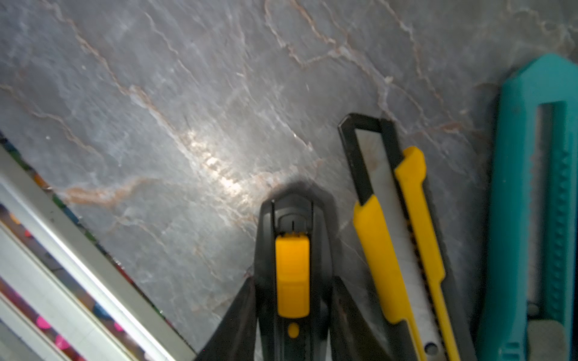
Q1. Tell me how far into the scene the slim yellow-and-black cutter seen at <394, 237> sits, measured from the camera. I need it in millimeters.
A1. About 77mm from the camera.

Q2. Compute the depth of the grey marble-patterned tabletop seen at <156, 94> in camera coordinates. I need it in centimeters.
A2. About 8.5cm.

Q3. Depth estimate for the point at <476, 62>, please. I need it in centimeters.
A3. It's 8.0cm away.

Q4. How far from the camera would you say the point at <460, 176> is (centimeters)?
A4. It's about 8.7cm away.

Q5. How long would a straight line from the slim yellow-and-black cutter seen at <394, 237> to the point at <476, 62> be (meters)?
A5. About 0.073m apart.

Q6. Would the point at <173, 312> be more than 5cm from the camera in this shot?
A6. yes

